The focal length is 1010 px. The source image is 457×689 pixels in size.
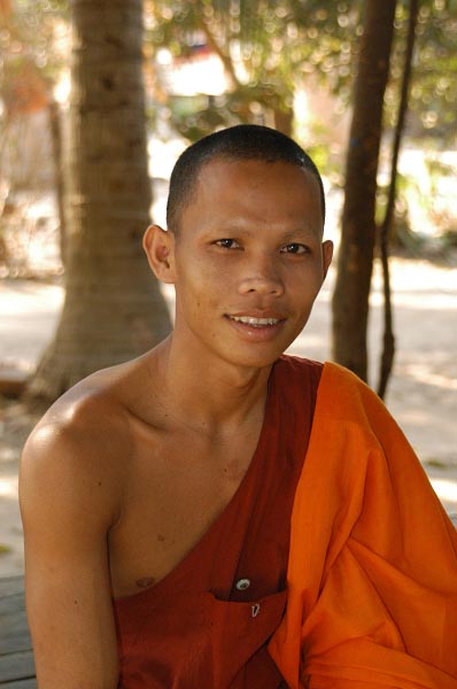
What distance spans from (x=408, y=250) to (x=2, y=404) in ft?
29.6

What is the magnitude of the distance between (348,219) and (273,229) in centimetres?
177

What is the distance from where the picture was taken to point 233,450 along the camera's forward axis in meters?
2.04

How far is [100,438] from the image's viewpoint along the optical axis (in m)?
1.78

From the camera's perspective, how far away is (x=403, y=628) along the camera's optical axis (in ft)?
7.02

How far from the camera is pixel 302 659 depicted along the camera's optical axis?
213 cm

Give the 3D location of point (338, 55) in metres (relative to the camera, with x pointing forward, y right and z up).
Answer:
(6.89, 0.75, 1.97)

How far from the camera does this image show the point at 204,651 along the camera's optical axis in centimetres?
188

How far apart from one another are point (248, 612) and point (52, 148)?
9.93 metres

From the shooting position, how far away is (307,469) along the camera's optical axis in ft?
6.79

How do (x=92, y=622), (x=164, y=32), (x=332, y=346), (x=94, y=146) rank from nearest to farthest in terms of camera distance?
1. (x=92, y=622)
2. (x=332, y=346)
3. (x=94, y=146)
4. (x=164, y=32)

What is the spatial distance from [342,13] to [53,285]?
19.5 ft

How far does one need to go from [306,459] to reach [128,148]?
373 cm

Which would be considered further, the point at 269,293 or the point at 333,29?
the point at 333,29

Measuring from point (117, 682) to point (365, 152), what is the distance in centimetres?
226

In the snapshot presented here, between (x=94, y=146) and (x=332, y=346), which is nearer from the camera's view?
(x=332, y=346)

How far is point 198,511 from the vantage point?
194 cm

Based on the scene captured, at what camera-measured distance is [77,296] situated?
566cm

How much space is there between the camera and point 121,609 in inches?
72.8

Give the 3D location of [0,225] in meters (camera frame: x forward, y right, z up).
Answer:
(11.43, -2.59, 1.35)

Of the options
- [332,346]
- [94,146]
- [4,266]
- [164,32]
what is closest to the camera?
[332,346]

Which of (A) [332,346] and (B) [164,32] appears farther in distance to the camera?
(B) [164,32]

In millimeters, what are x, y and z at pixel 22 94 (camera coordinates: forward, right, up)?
(10766, -2202, 2669)
